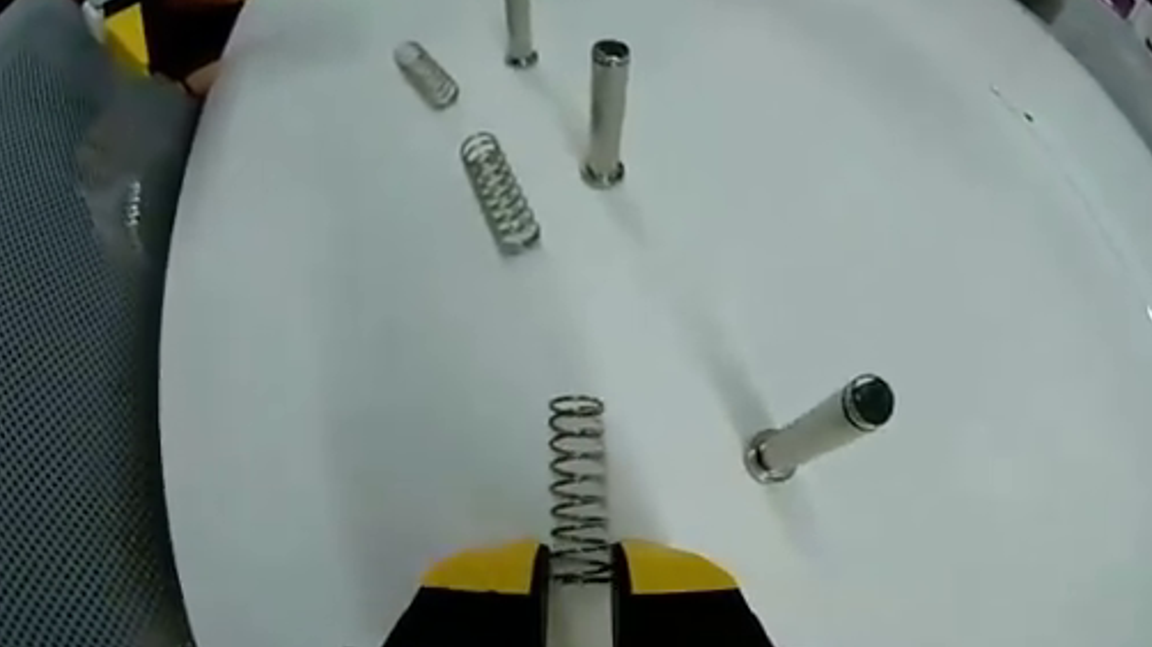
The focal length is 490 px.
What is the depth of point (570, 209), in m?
0.172
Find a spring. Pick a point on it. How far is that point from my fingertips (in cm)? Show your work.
Where the fingertips would meet: pixel (576, 558), depth ~ 12.5 cm
Spring: pixel (577, 416), depth ~ 13.8 cm
Ahead = object depth - fingertip depth = 13.8 - 12.5 = 1.3 cm
Right of the fingertips ~ 0.0 cm
Down from the fingertips ~ -3.9 cm
Total distance = sqrt(ahead**2 + right**2 + down**2) = sqrt(1.3**2 + 0.0**2 + (-3.9)**2) = 4.1 cm
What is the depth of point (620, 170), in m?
0.177
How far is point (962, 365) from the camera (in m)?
0.142
